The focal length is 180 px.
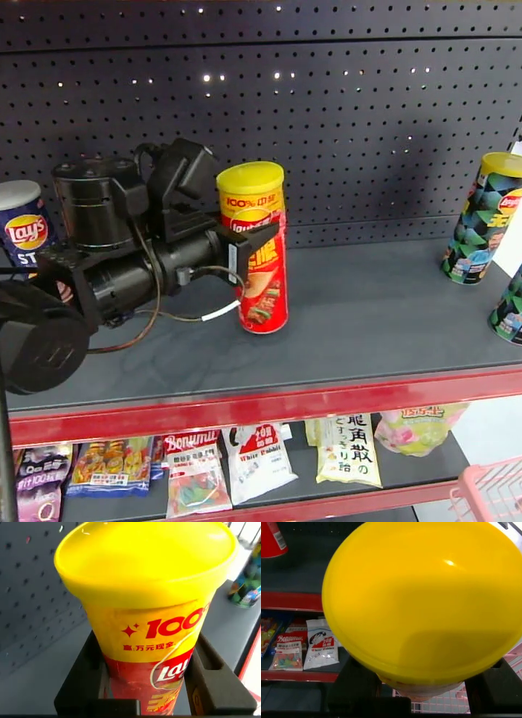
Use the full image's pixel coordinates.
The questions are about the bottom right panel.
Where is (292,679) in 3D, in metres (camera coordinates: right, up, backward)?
(-0.396, -0.238, -0.751)

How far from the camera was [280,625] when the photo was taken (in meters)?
0.841

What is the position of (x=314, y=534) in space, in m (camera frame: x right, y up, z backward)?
(-0.250, 0.278, -0.603)

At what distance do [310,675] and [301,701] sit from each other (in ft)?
1.401

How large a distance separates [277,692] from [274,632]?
47.4cm

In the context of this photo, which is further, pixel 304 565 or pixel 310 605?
pixel 304 565

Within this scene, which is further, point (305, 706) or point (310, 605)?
point (305, 706)

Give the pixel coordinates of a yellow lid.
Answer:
(428, 598)

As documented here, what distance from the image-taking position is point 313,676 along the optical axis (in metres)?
0.739

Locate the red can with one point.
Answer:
(264, 535)

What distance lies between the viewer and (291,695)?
1.067m

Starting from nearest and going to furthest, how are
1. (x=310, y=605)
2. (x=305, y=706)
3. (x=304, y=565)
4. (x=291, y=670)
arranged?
(x=310, y=605)
(x=304, y=565)
(x=291, y=670)
(x=305, y=706)

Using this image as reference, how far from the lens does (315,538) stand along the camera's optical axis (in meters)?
0.591

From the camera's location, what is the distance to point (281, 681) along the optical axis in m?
1.102

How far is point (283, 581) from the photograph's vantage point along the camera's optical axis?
1.411ft

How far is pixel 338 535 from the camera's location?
0.602 metres

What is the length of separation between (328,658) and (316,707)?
1.502 ft

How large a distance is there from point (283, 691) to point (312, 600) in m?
0.931

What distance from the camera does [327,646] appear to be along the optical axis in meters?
0.758
